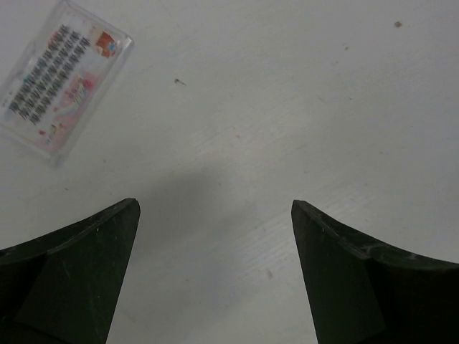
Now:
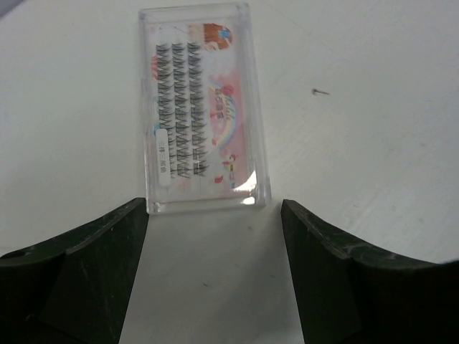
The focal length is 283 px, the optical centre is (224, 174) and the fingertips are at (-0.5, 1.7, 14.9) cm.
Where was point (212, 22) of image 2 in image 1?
[109, 34]
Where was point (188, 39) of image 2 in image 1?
[86, 35]
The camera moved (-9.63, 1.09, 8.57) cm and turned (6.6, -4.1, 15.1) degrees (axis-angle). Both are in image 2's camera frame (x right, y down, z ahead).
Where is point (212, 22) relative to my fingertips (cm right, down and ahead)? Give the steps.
In image 1: (109, 34)
Lens distortion: small
Without the rotation = (109, 34) rotated by (-6.6, 4.1, -15.1) degrees = (110, 105)
Parallax in x = 110 - 212 = -102 px
Pixels from centre = 110 - 224 = -114 px
Depth = (focal length × move right - pixels from centre × move ahead) / parallax = (283 × (-9.63) - (-114) × 8.57) / (-102) = (-2725.29 - (-976.98)) / (-102) = -1748.31 / (-102) = 17.1 cm
Right of the camera ≈ -0.7 cm
Down from the camera ≈ -9.3 cm
From the fingertips = (right, down, depth) - fingertips = (-0.7, -9.3, 17.1) - (-0.5, 1.7, 14.9) = (-0.2, -11.0, 2.2) cm
Would the fingertips close on that exact spot? no
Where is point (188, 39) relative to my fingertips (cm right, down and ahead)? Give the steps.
In image 1: (86, 35)
Lens distortion: small
Without the rotation = (86, 35) rotated by (-6.6, 4.1, -15.1) degrees = (90, 111)
Parallax in x = 90 - 188 = -98 px
Pixels from centre = 90 - 224 = -134 px
Depth = (focal length × move right - pixels from centre × move ahead) / parallax = (283 × (-9.63) - (-134) × 8.57) / (-98) = (-2725.29 - (-1148.38)) / (-98) = -1576.91 / (-98) = 16.1 cm
Right of the camera = (x - centre x) × depth / focal length = (188 - 224) × 16.1 / 283 = -2.0 cm
Down from the camera = (y - centre y) × depth / focal length = (39 - 174) × 16.1 / 283 = -7.7 cm
From the fingertips = (right, down, depth) - fingertips = (-2.0, -7.7, 16.1) - (-0.5, 1.7, 14.9) = (-1.5, -9.4, 1.2) cm
Would the fingertips close on that exact spot? no
